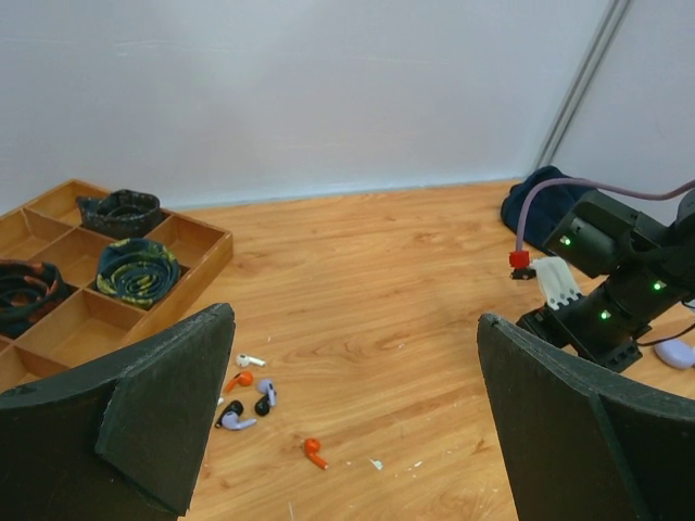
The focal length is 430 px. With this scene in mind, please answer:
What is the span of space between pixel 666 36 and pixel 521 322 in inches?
26.41

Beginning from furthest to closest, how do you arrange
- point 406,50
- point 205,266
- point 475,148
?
point 475,148 → point 406,50 → point 205,266

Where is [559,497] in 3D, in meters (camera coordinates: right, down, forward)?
(0.043, 0.049, 0.087)

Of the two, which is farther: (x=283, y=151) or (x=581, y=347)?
(x=283, y=151)

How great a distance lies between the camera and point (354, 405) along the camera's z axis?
0.463 m

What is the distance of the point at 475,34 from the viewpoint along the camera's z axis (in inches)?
28.93

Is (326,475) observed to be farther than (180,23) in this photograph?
No

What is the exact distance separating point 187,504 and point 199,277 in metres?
0.443

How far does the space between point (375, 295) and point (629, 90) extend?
67.6 centimetres

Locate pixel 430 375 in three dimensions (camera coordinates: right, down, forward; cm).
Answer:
(9.2, 13.3, 51.2)

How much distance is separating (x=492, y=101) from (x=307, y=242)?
0.488 meters

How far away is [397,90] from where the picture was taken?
74.4 cm

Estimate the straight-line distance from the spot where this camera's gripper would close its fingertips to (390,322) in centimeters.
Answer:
42.5

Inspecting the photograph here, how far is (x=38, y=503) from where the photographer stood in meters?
0.065

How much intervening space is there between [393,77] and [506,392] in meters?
0.703

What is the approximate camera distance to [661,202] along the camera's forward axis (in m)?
0.798

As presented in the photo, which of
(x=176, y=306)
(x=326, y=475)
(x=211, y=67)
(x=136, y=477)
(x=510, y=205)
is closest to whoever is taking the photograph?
(x=136, y=477)

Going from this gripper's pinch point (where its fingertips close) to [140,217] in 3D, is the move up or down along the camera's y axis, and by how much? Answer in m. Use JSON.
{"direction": "up", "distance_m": 0.078}

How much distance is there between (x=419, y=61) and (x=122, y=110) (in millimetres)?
478

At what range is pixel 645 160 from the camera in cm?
81.4

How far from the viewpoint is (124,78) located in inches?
22.20

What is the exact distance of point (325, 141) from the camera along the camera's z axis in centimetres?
74.9

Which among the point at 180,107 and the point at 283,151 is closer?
the point at 180,107

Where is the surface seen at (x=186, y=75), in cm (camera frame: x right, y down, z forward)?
(-23.6, -26.6, 59.1)

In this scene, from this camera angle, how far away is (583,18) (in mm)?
806

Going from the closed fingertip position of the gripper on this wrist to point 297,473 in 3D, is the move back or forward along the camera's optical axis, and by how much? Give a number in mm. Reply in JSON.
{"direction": "forward", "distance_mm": 248}

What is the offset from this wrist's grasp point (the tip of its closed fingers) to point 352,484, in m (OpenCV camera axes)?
(-0.001, 0.189, 0.248)
